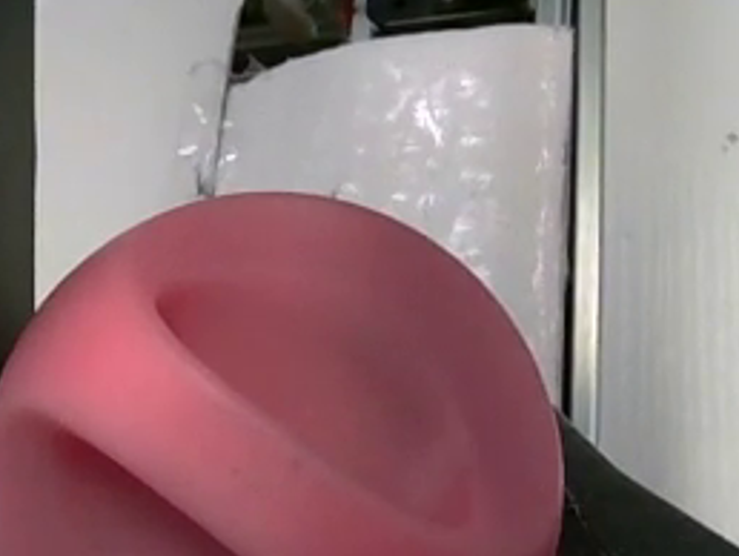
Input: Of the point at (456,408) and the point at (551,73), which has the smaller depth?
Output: The point at (456,408)
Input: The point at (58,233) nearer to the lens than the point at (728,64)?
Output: Nope
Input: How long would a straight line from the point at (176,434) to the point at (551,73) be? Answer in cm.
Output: 37.4 cm
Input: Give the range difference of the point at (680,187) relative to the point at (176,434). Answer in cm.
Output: 32.7 cm
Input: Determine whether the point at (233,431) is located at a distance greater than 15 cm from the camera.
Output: Nope
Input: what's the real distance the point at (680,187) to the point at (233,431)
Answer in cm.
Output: 35.0 cm
